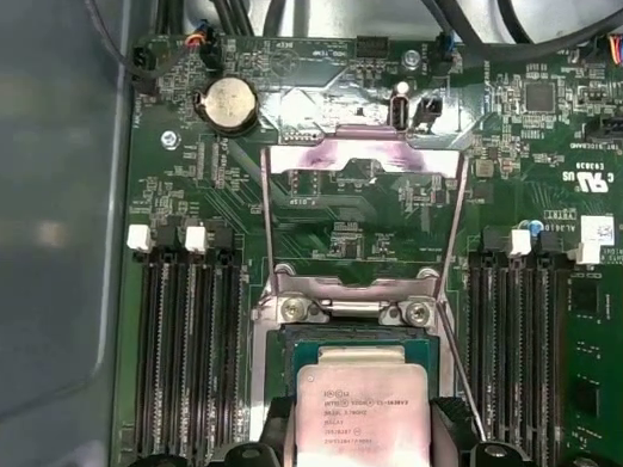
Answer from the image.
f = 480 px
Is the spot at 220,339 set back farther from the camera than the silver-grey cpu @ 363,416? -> yes
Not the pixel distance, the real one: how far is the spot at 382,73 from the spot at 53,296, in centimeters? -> 14.2 cm
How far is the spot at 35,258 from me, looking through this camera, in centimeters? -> 13.9 cm
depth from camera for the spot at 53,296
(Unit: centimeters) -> 14.8 cm
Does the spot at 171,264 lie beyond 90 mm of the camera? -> yes
